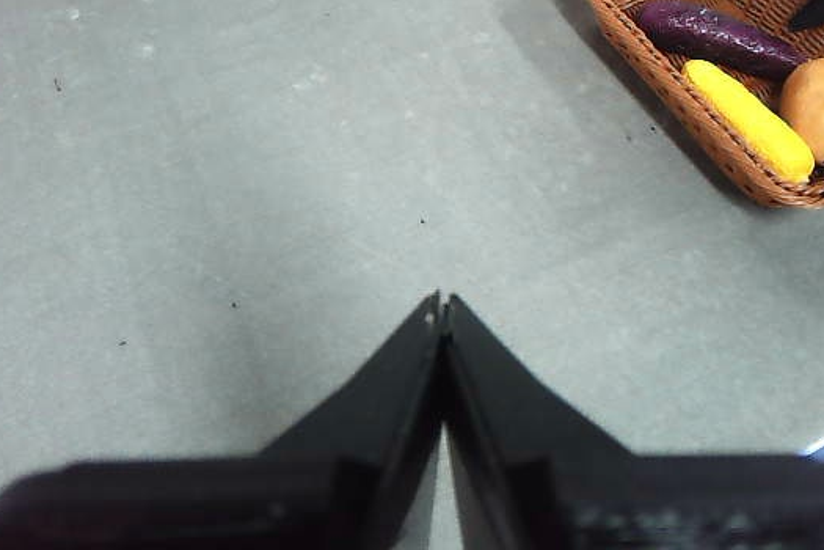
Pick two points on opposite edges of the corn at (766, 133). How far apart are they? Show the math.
Real size: about 12.2 cm
Edge pixels: (695, 60), (809, 177)
Size in pixels = sqrt((809 - 695)^2 + (177 - 60)^2) = 163 px
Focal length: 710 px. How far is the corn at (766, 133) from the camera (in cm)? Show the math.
Distance from the camera = focal length * real size / size in pixels = 710 * 12.2 / 163 = 53.1 cm
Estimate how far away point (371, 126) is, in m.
0.57
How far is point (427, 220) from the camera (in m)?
0.53
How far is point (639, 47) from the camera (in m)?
0.56
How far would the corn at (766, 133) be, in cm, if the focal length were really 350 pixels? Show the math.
Distance from the camera = focal length * real size / size in pixels = 350 * 12.2 / 163 = 26.2 cm
